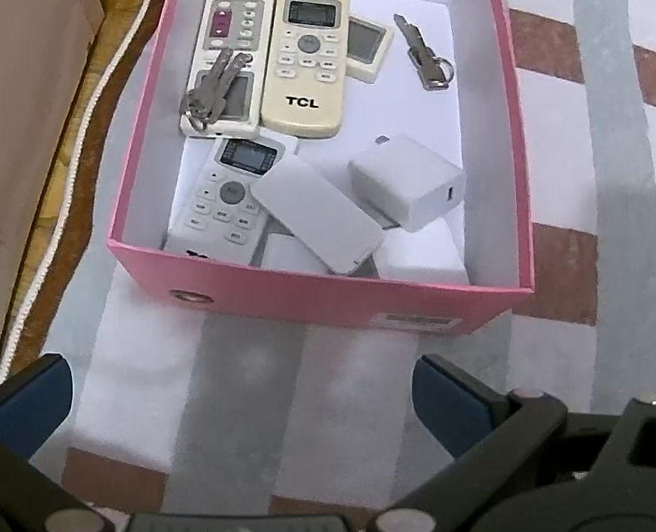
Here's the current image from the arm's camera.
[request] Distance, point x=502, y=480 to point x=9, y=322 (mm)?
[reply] 364 millimetres
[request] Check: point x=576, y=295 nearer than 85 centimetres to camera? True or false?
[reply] True
